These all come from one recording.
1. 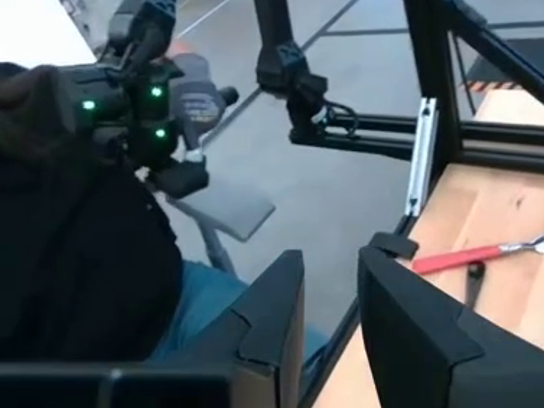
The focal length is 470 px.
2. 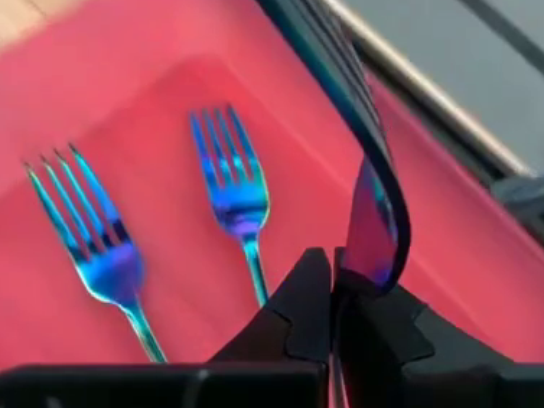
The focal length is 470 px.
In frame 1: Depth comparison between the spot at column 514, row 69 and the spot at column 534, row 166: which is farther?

the spot at column 534, row 166

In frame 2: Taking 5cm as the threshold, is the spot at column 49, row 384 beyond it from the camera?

nope

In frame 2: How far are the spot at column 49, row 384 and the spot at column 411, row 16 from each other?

142.1cm

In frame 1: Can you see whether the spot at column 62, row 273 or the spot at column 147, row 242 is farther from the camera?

the spot at column 147, row 242

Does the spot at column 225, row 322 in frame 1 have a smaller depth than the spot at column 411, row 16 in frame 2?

yep

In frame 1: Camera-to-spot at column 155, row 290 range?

85.0cm

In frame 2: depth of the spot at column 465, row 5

132.4cm

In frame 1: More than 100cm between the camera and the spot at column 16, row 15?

yep

